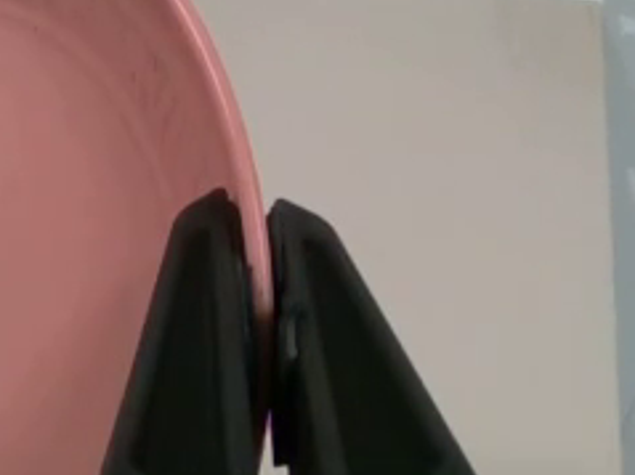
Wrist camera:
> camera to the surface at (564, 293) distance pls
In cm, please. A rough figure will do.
About 47 centimeters
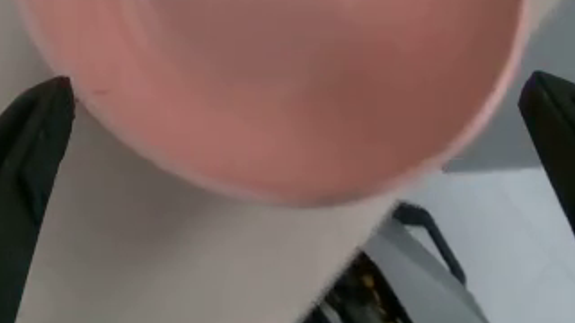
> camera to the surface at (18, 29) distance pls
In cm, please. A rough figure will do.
About 20 centimeters
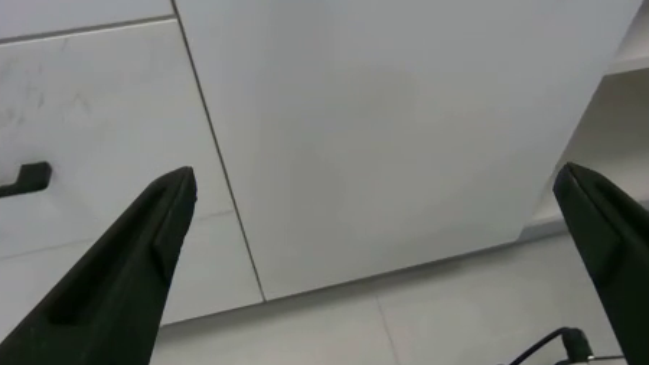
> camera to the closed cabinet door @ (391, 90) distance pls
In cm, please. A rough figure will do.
About 43 centimeters
